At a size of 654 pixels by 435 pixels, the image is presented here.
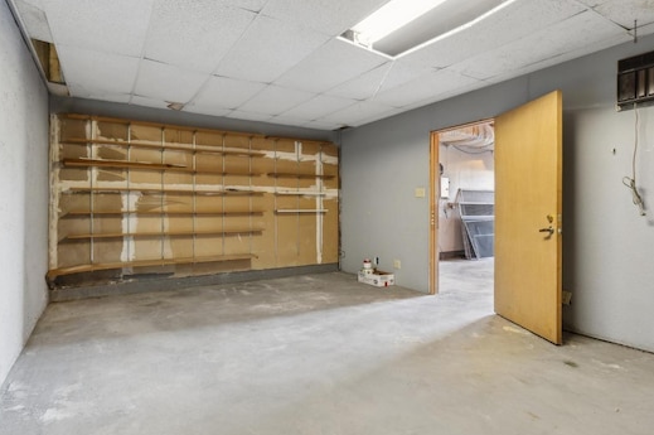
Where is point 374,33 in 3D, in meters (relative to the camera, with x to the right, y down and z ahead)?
(0.37, -1.42, 2.69)

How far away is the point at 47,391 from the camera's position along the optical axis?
6.79 ft

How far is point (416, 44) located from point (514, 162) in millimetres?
1461

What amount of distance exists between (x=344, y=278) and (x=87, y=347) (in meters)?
3.46

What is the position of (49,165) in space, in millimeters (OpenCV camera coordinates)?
(-3148, -590, 3920)

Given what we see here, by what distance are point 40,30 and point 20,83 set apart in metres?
0.42

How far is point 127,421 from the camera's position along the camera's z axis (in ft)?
5.90

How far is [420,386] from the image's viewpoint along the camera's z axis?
7.12 feet

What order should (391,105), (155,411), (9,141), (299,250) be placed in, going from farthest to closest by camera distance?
(299,250) → (391,105) → (9,141) → (155,411)

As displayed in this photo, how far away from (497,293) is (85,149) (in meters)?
4.94

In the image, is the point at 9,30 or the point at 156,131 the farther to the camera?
the point at 156,131

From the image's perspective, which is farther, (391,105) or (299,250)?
(299,250)

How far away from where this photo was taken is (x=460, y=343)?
9.40ft

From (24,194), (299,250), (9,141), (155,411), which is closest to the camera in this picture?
(155,411)

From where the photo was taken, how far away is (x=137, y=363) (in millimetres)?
2458

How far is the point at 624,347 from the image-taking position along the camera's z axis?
2779mm

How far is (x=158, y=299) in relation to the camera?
13.7 ft

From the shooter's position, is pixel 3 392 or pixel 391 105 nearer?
pixel 3 392

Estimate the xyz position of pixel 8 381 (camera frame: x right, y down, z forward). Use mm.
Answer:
(-1963, 1006, 2158)

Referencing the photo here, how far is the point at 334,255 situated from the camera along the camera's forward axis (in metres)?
5.99

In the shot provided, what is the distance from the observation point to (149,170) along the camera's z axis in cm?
453

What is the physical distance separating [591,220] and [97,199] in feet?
16.9

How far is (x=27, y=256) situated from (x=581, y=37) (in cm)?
467
